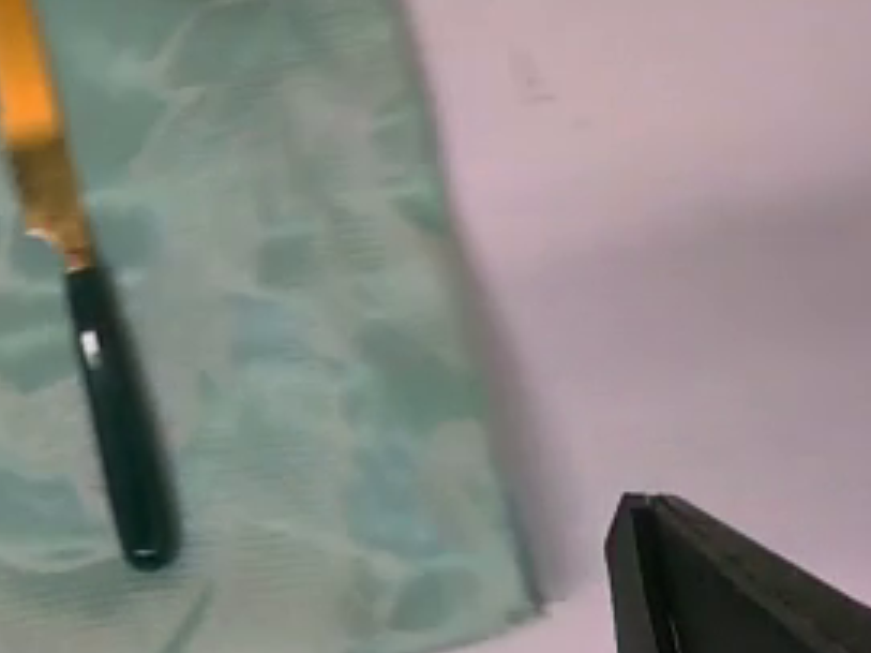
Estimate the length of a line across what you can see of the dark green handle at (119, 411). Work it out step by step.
True size ≈ 8.0 cm
Endpoints: (83, 268), (158, 567)
Size in pixels = √((158 - 83)² + (567 - 268)²) = 308 px
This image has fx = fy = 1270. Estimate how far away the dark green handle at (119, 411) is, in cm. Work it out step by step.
Depth = focal length · true size / size in pixels = 1270 · 8.0 / 308 = 33.0 cm
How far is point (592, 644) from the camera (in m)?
0.322
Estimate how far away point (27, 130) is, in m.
0.327
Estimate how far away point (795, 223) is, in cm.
30.0
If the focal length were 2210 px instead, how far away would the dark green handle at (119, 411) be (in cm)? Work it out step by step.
Depth = focal length · true size / size in pixels = 2210 · 8.0 / 308 = 57.4 cm
